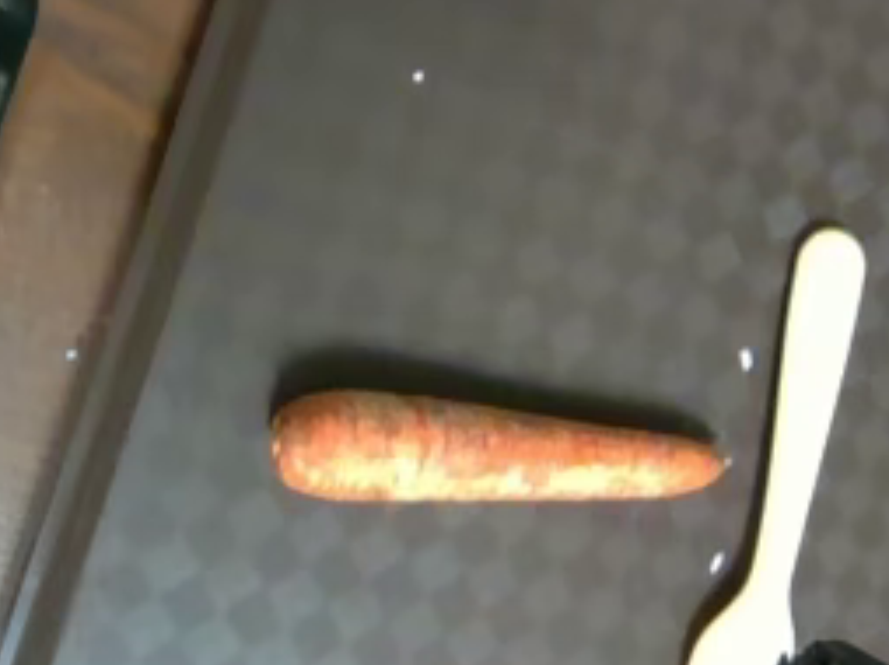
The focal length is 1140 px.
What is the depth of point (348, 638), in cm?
30.7
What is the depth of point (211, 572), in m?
0.297
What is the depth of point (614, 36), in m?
0.316
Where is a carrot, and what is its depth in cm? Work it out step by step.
Position in the image: (372, 446)
Edges: (498, 411), (498, 498)
Apparent span = 498 − 411 = 87 px
Actual span ≈ 2.3 cm
Depth = focal length × actual span ÷ apparent span = 1140 × 2.3 ÷ 87 = 30.1 cm
